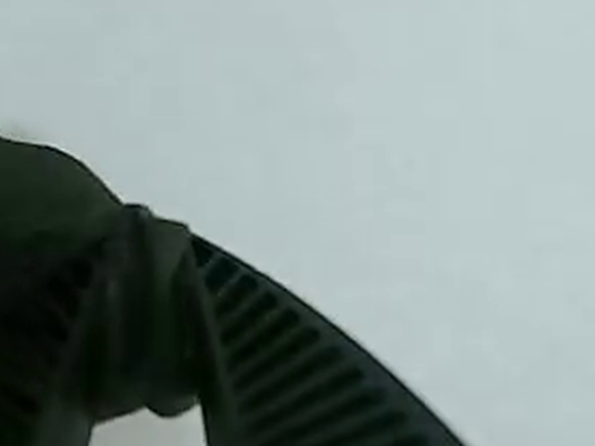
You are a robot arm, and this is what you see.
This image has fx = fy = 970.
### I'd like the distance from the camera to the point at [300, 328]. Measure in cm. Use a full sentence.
In camera coordinates, the point at [300, 328] has a depth of 11.4 cm.

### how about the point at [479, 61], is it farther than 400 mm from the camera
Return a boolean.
False

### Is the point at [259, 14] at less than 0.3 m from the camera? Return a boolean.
True

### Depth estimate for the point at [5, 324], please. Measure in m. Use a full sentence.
The point at [5, 324] sits 0.109 m from the camera.

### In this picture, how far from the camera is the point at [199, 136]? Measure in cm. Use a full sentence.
The z-distance from the camera to the point at [199, 136] is 18.8 cm.

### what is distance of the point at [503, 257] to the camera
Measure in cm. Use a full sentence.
The depth of the point at [503, 257] is 20.1 cm.

